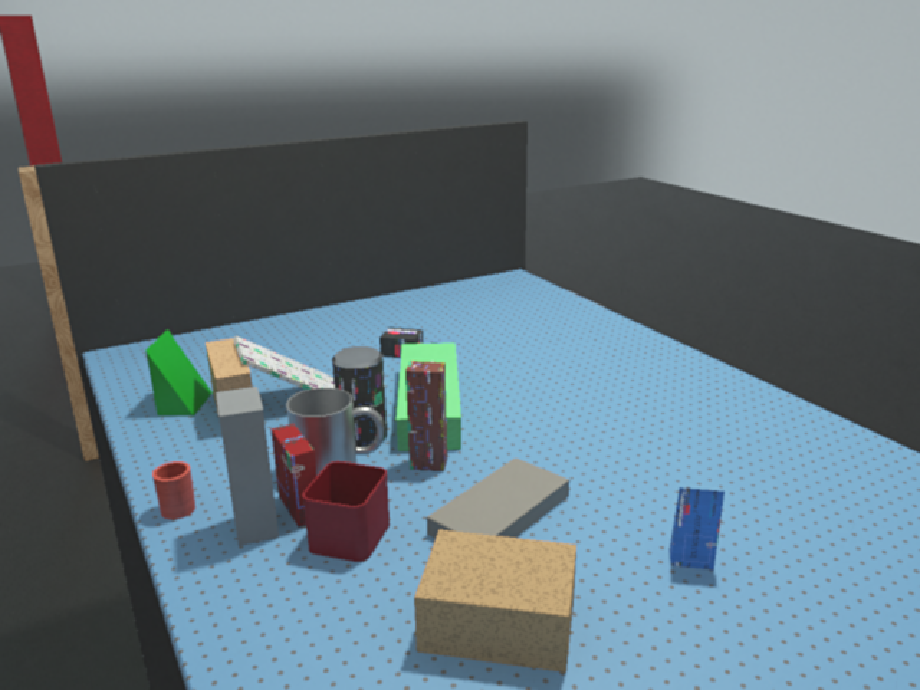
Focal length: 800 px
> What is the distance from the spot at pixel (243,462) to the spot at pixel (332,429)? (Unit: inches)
5.5 inches.
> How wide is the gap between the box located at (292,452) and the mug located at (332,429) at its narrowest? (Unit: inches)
0.5 inches.
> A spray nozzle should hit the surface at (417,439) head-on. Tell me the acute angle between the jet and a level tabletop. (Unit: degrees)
0 degrees.
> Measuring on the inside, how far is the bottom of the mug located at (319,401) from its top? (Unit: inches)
3.6 inches.
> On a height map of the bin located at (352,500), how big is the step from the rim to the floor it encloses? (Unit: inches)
2.6 inches.
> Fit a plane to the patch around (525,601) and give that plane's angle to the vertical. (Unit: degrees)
90 degrees.
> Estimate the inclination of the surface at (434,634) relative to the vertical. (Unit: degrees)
0 degrees.
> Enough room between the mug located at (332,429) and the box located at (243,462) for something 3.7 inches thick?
Nope.
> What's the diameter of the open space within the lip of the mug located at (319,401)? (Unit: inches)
3.0 inches.
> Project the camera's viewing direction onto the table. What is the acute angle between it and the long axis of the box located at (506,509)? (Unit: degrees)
41 degrees.
